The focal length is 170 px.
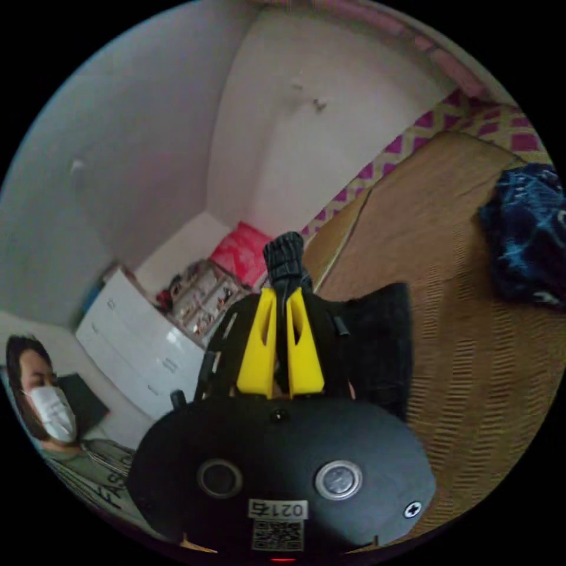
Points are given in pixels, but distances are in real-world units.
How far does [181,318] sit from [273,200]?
2679mm

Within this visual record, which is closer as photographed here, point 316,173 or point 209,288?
point 316,173

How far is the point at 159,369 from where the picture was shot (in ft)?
6.443

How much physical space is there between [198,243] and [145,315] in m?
1.889

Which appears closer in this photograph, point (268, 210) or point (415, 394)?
point (415, 394)

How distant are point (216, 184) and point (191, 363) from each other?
3249 mm

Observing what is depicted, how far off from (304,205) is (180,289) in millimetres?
2708

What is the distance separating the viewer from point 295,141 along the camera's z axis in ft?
5.046

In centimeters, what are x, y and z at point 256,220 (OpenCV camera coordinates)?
(-52.9, -126.5, 299.8)

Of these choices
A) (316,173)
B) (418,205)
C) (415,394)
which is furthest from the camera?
(316,173)

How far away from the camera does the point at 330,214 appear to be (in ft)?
6.812

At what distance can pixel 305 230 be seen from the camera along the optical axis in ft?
8.335

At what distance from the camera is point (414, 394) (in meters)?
0.185

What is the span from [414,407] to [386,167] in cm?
194.2

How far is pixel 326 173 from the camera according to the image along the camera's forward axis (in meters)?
1.694

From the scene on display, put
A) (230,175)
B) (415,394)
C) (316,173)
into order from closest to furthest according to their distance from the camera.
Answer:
1. (415,394)
2. (316,173)
3. (230,175)

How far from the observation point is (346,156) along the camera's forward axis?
4.619 ft

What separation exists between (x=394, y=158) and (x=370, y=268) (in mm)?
1514

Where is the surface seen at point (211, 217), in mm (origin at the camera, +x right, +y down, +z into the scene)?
(-1729, -1642, 3524)

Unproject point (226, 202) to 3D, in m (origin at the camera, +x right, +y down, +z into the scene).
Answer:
(-1.173, -1.719, 3.012)

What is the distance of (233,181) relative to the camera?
2514 millimetres

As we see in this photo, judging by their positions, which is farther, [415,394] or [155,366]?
[155,366]

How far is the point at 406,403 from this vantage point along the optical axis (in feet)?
0.603
